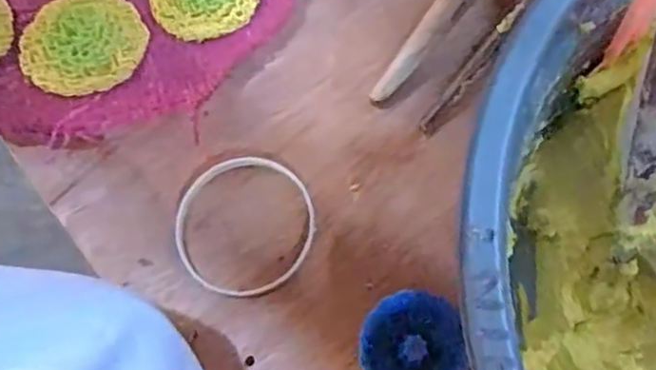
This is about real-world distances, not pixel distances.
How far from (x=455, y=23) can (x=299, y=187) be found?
15.6 centimetres

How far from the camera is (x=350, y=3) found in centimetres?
47.4

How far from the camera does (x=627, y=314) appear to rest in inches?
15.25

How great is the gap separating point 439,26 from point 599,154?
0.450 feet

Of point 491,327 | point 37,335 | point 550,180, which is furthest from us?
point 550,180

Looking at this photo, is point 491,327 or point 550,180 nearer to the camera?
point 491,327

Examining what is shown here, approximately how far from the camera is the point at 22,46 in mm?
463

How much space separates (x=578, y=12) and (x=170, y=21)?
0.284 meters

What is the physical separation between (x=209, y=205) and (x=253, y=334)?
89 millimetres

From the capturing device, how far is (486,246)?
25.8 cm

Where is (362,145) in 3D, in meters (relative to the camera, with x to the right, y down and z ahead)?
(0.025, -0.028, 0.455)

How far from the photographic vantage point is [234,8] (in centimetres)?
45.8

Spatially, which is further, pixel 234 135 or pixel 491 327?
pixel 234 135

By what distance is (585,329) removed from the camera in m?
0.389

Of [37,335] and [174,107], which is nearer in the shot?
[37,335]

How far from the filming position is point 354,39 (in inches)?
18.44

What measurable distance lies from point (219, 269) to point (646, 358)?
27.2 centimetres

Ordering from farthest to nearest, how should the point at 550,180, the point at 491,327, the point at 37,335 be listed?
the point at 550,180 → the point at 37,335 → the point at 491,327

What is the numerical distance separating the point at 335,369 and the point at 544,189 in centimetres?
18.3

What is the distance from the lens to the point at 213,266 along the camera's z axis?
0.436 m

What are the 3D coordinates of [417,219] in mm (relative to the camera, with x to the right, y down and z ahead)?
(62, 23, 442)

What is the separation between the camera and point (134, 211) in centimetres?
44.9

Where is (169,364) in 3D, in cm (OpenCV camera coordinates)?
(-7.5, 8.6, 33.0)
